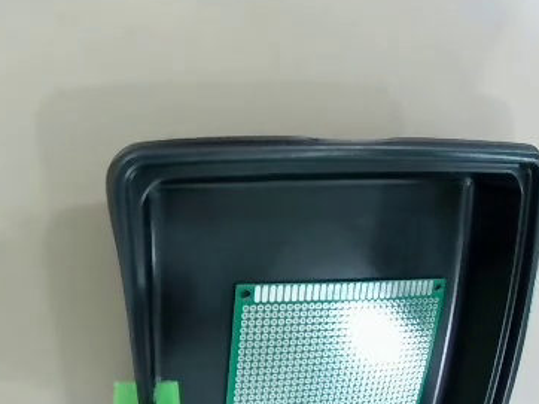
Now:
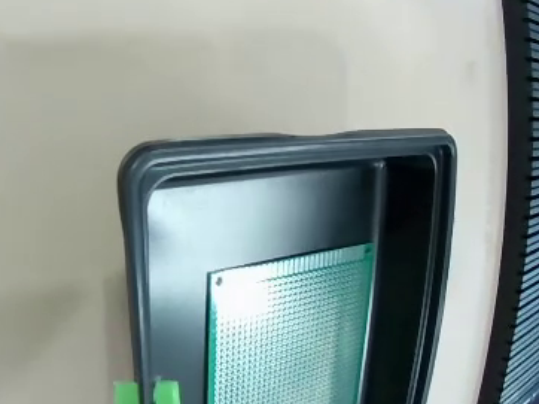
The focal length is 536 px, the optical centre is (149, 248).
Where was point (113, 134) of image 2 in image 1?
[15, 112]
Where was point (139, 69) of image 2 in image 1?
[63, 20]
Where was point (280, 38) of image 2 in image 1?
out of view
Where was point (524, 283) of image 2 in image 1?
out of view
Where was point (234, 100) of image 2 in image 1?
[225, 76]
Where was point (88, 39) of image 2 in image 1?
out of view
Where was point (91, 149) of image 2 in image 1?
out of view
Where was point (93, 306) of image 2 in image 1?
out of view
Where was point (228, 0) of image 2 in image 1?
out of view
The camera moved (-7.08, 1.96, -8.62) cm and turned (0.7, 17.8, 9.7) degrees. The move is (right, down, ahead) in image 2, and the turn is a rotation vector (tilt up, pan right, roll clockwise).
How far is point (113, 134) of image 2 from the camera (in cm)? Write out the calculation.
Same point in image 1: (15, 112)
Lens distortion: too large to triangulate
Depth ~ 21.1 cm
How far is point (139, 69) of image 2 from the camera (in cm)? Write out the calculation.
Same point in image 1: (63, 20)
Lens distortion: too large to triangulate
Depth ~ 21.0 cm
